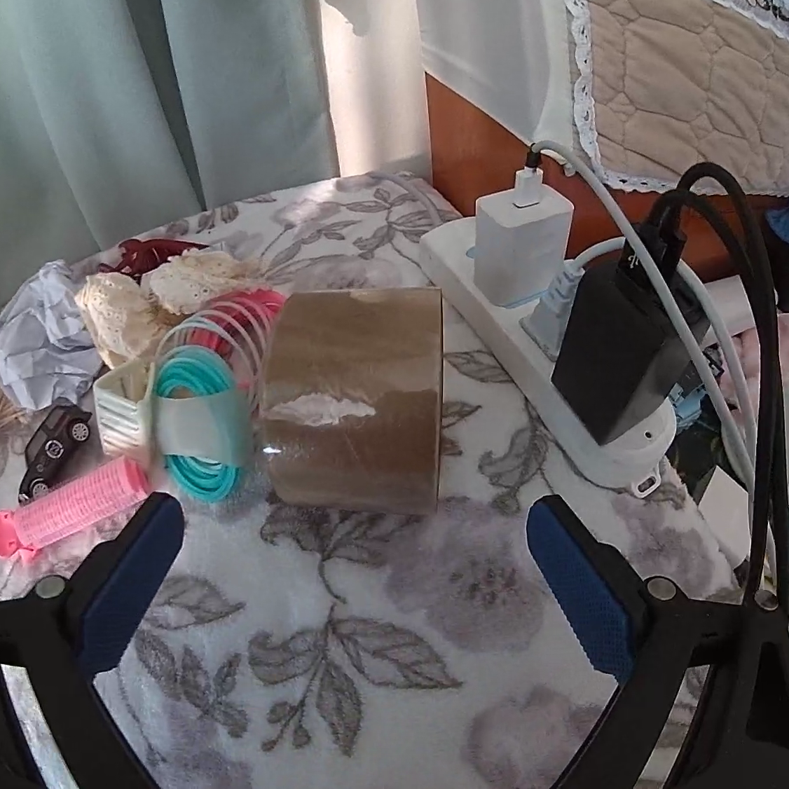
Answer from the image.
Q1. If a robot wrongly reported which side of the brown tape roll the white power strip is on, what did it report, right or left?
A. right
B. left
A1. B. left

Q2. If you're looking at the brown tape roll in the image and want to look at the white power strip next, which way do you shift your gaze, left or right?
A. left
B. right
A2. B. right

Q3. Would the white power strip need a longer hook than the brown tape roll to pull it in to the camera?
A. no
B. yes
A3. B. yes

